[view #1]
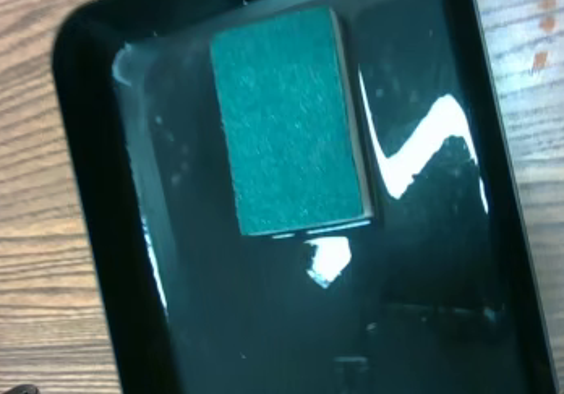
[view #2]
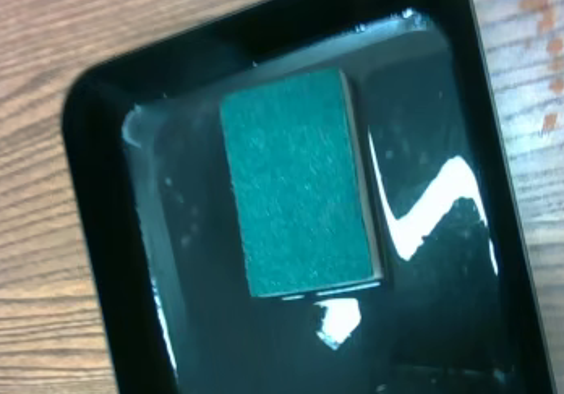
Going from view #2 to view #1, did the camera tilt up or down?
down
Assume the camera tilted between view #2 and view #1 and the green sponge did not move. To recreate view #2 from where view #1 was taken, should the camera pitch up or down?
up
